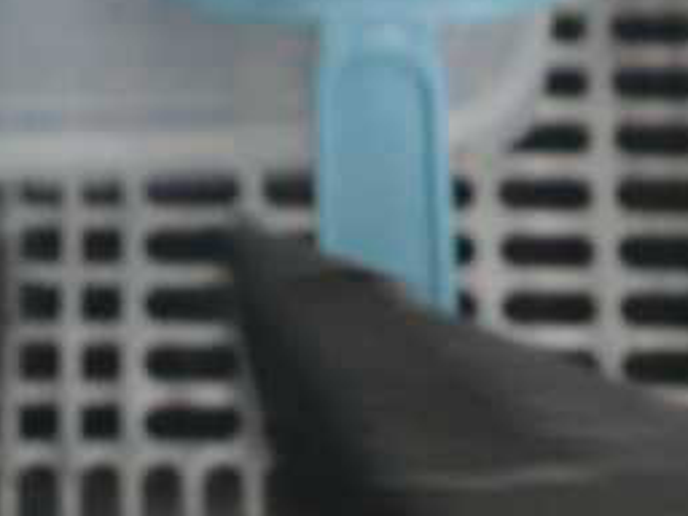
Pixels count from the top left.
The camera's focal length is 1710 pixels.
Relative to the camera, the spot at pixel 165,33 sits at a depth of 35 centimetres.
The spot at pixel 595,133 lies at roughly 44 centimetres from the camera.
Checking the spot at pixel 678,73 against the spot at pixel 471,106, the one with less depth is the spot at pixel 471,106.
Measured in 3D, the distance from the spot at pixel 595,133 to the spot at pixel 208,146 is 13 centimetres.
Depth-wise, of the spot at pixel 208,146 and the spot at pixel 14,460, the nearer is the spot at pixel 208,146.
